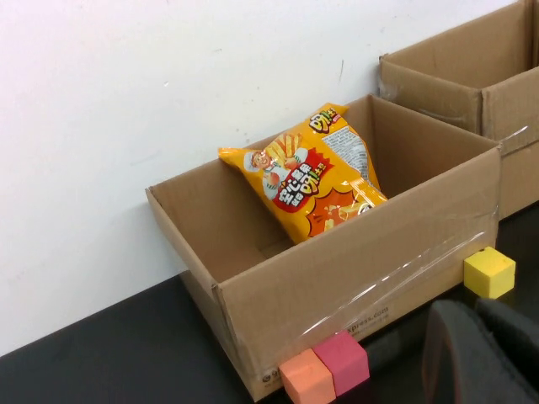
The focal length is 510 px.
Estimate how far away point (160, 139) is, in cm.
59.0
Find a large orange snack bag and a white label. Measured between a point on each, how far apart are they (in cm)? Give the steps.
Large orange snack bag: at (313, 176), depth ≈ 55.1 cm
White label: at (349, 146), depth ≈ 57.1 cm
Gap across the image ≈ 5.4 cm
Depth gap = 57.1 − 55.1 = 2.0 cm
Straight-line distance = √(gap across the image² + depth gap²) = √(5.4² + 2.0²) = 5.8 cm
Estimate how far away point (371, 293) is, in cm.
48.8
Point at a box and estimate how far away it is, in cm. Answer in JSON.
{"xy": [272, 296], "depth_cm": 42.8}
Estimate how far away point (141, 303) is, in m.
0.640
